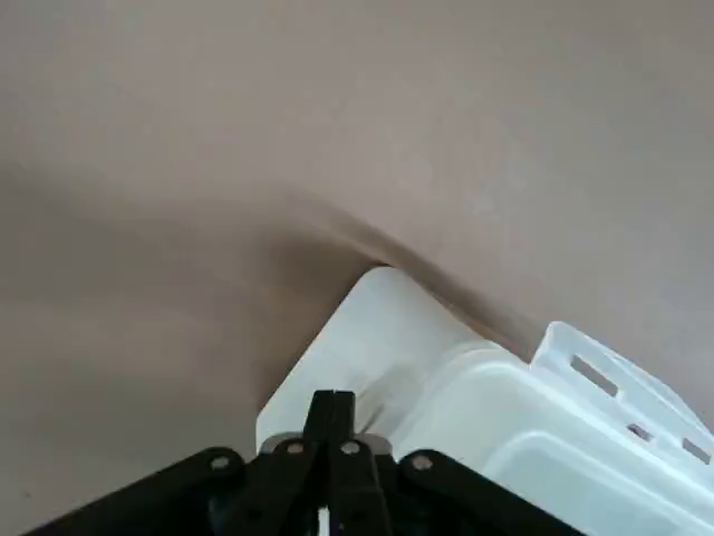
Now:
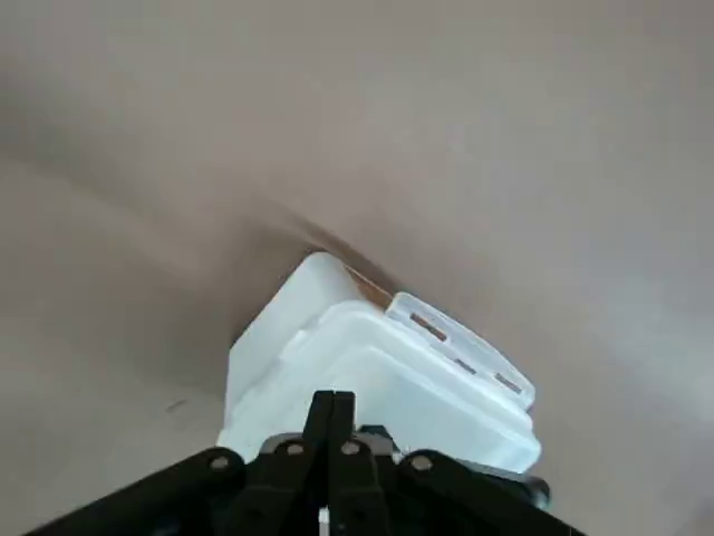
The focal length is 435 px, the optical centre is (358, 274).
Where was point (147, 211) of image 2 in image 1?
[125, 221]
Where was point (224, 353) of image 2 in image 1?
[250, 420]
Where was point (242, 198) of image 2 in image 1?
[267, 193]
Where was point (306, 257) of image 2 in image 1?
[363, 274]
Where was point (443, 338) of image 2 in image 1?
[613, 393]
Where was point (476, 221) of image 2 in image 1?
[590, 210]
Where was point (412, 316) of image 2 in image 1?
[573, 362]
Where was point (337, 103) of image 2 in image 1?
[403, 40]
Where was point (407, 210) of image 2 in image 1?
[500, 199]
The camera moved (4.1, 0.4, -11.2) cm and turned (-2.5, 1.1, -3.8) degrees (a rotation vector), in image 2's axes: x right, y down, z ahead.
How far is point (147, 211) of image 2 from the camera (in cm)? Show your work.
Same point in image 1: (125, 221)
Lens distortion: small
Corrected for the turn = (125, 221) rotated by (2.5, -1.1, 3.8) degrees = (117, 185)
Disparity in x = 117 - 147 = -30 px
Pixels from centre = 117 - 358 = -241 px
Depth = (focal length · move right - pixels from centre · move ahead) / disparity = (435 · 4.1 - (-241) · (-11.2)) / (-30) = (1783.5 - 2699.2) / (-30) = -915.7 / (-30) = 30.5 cm
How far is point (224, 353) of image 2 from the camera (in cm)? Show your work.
Same point in image 1: (250, 420)
Lens distortion: small
Corrected for the turn = (250, 420) rotated by (2.5, -1.1, 3.8) degrees = (234, 392)
Disparity in y = 392 - 353 = 39 px
Pixels from centre = 392 - 274 = 118 px
Depth = (focal length · move down - pixels from centre · move ahead) / disparity = (435 · 0.4 - 118 · (-11.2)) / 39 = (174 - (-1321.6)) / 39 = 1495.6 / 39 = 38.3 cm
